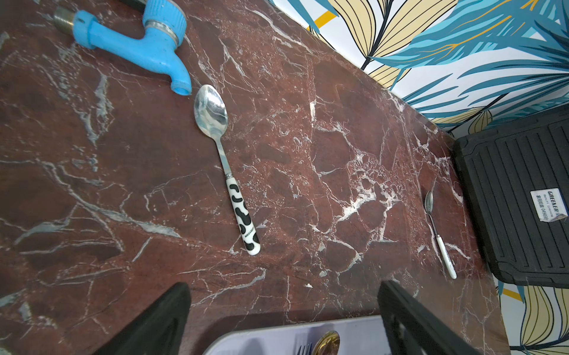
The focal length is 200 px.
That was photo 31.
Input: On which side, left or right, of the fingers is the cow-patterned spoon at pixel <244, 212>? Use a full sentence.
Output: Relative to my fingers, the cow-patterned spoon at pixel <244, 212> is on my left.
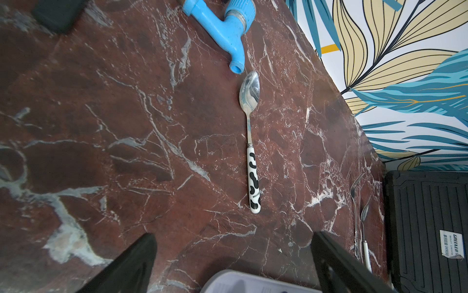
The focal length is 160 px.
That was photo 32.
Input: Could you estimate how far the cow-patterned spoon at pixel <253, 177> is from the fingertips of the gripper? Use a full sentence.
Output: The Euclidean distance from the gripper fingertips to the cow-patterned spoon at pixel <253, 177> is 128 mm.
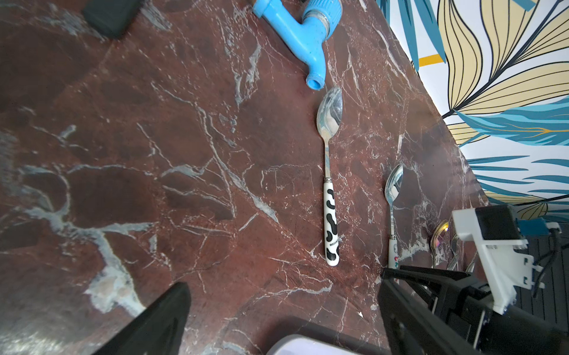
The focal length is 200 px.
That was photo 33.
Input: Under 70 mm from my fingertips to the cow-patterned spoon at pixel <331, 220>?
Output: no
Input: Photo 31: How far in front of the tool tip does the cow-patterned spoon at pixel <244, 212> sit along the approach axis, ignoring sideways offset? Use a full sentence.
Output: Along the gripper's pointing direction, the cow-patterned spoon at pixel <244, 212> lies ahead of the fingertips by 114 mm.
